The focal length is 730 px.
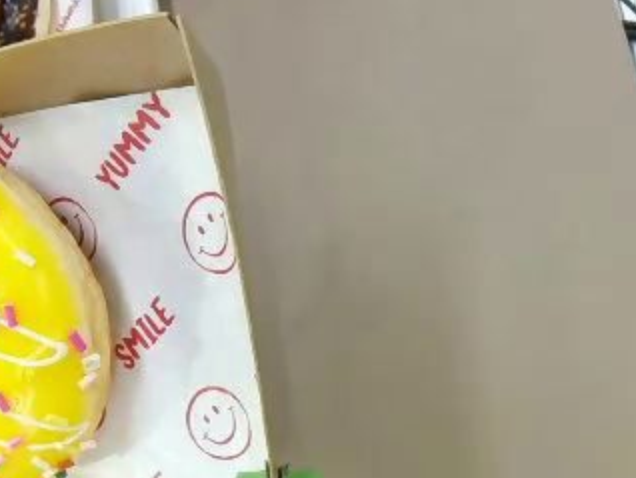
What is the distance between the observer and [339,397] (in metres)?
0.392

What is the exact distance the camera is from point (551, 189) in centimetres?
36.7

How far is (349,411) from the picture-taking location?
0.391m

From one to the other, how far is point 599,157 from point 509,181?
0.050 meters

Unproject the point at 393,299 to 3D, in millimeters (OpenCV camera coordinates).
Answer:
(41, 32, 387)

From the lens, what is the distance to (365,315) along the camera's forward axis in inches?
15.37

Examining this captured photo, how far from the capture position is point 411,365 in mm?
383

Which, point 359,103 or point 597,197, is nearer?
point 597,197

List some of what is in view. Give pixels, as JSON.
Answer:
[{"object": "cardboard box", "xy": [145, 59]}]

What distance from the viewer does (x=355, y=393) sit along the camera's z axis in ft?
1.280

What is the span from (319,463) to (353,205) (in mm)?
145

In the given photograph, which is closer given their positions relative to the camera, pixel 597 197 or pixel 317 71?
pixel 597 197

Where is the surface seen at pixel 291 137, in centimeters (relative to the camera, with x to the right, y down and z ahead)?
(-1.5, -5.7, 40.5)

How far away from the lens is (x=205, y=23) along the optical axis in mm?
421

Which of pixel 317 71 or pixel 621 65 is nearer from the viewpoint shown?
pixel 621 65

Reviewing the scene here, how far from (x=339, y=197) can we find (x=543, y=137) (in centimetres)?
11.5

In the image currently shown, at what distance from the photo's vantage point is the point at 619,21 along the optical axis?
1.178ft

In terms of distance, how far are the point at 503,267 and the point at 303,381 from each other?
12.6 centimetres
